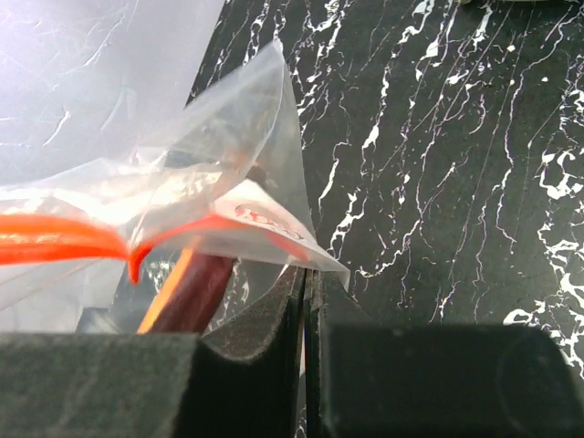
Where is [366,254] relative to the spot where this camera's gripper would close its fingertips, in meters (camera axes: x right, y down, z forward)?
(0.069, 0.016, 0.240)

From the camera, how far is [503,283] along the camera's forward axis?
30.2cm

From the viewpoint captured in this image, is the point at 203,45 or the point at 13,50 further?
the point at 203,45

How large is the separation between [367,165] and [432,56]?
0.433 ft

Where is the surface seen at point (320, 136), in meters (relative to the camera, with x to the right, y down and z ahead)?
(0.035, -0.098, 0.469)

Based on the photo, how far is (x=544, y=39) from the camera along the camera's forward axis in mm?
332

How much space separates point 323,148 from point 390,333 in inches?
17.28

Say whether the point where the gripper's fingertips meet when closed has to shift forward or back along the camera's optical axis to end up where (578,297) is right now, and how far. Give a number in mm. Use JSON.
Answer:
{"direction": "forward", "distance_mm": 118}

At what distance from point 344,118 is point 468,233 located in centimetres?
20.1

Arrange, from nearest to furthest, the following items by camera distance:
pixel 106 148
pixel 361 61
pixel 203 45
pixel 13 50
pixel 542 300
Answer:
1. pixel 542 300
2. pixel 361 61
3. pixel 13 50
4. pixel 106 148
5. pixel 203 45

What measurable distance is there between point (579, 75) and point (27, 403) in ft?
1.31

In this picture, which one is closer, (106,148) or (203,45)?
(106,148)

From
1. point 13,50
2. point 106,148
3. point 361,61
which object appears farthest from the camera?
point 106,148

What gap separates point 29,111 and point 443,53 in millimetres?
543

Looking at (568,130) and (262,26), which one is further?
(262,26)

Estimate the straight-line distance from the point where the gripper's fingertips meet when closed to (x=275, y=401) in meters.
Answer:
0.07

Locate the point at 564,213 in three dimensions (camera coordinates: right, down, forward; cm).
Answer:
(21.2, -0.4, 28.7)

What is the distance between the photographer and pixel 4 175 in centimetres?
56.9

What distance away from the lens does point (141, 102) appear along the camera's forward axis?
26.33 inches

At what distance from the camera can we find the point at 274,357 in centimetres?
7.6

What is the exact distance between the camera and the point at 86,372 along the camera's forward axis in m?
0.03

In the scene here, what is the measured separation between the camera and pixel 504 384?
29 millimetres

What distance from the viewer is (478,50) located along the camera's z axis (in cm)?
37.0

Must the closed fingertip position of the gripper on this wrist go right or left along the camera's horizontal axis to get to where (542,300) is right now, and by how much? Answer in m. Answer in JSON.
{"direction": "right", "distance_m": 0.184}

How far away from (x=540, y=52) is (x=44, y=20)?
1.990ft

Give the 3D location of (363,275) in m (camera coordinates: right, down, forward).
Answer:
(0.071, 0.055, 0.385)

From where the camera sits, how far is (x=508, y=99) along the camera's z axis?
338mm
